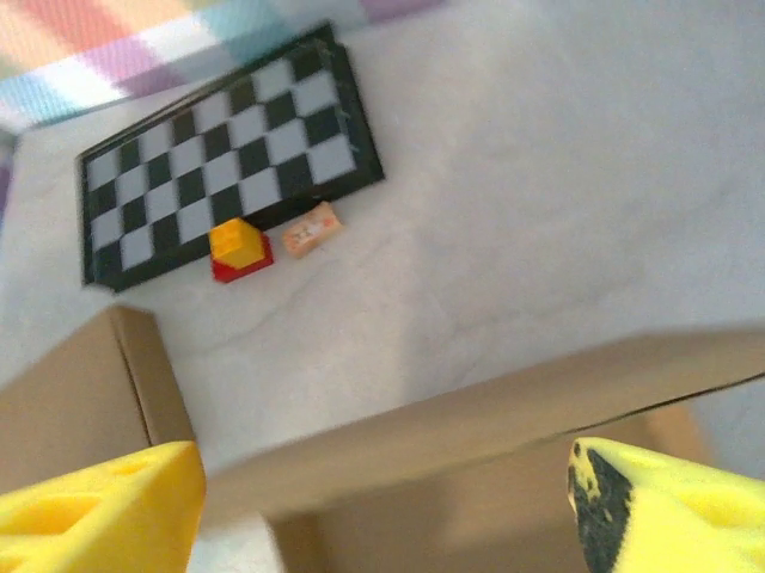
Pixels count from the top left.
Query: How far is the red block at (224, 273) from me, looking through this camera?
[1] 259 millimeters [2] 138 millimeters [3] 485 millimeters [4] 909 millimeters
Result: [3] 485 millimeters
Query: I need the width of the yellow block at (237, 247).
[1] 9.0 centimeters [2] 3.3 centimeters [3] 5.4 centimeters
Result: [3] 5.4 centimeters
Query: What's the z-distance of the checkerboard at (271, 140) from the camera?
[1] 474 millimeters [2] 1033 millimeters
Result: [1] 474 millimeters
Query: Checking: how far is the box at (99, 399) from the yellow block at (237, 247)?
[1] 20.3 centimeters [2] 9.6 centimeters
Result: [1] 20.3 centimeters
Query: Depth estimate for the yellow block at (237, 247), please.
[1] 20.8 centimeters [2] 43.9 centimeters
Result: [2] 43.9 centimeters
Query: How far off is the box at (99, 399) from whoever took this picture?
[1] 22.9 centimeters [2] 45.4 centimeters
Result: [2] 45.4 centimeters
